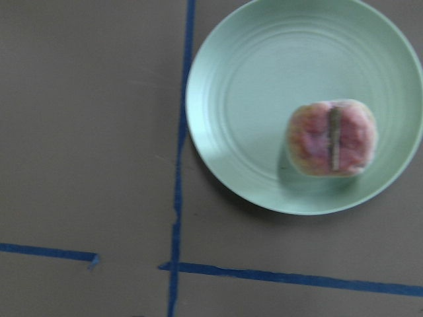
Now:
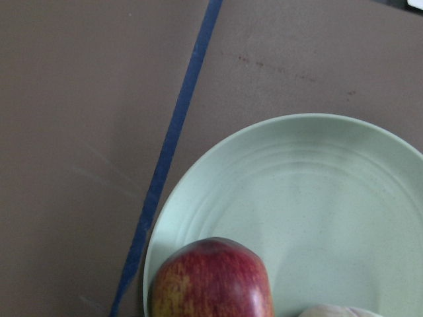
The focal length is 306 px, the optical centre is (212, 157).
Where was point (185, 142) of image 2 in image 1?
[198, 38]
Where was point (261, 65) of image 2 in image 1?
out of view
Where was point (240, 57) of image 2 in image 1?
out of view
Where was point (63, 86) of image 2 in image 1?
[108, 25]
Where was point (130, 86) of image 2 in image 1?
[152, 11]
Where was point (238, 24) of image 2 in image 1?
out of view
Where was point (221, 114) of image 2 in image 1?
[220, 11]
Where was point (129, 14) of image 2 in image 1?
out of view
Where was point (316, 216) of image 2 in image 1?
[307, 60]
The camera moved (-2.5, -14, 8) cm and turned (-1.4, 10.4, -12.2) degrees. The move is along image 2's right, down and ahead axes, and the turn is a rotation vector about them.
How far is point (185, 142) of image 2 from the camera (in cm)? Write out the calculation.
Same point in image 1: (198, 38)
Lens distortion: small
With the camera's turn undone = (198, 38) rotated by (1.4, -10.4, 12.2) degrees = (169, 21)
Shift in y = 21 - 142 = -121 px
Pixels from centre = 21 - 157 = -136 px
Depth = (focal length · move down - pixels from centre · move ahead) / shift = (306 · (-14) - (-136) · 8) / (-121) = (-4284 - (-1088)) / (-121) = -3196 / (-121) = 26.4 cm
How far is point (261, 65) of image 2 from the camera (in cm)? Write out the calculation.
Same point in image 1: out of view, so can't triangulate
Depth by eye ≈ 27.2 cm
